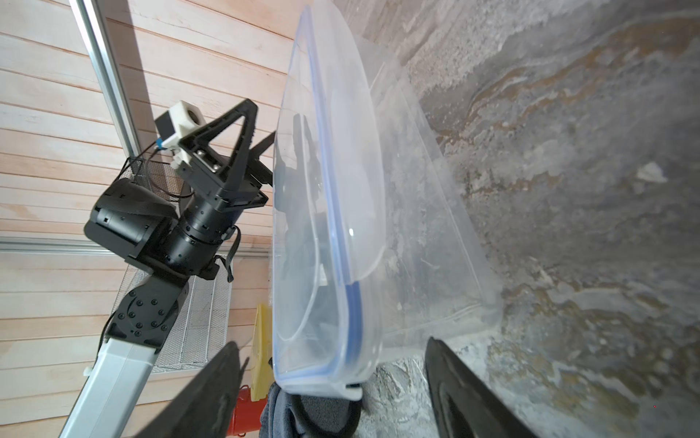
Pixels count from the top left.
- What is the distance between the camera and pixel (x=617, y=253), in metres?
- The depth is 0.085 m.
- Camera-to-pixel (x=607, y=245) range, in metres?
- Pixel (x=607, y=245) sits about 0.087 m away.
- Say how far pixel (x=135, y=123) is from pixel (x=271, y=27). In metres, please.
- ~0.396 m
- Please compare pixel (x=159, y=223) and pixel (x=615, y=350) and say which is nearer to the camera.
- Pixel (x=615, y=350) is closer.
- Under 0.2 m from the camera, pixel (x=149, y=85)? Yes or no?
- no
- Is pixel (x=135, y=123) further back in the scene than pixel (x=271, y=27)? Yes or no?
- yes
- Pixel (x=617, y=253) is how far from pixel (x=607, y=245), in metres?
- About 0.003 m, straight-line.
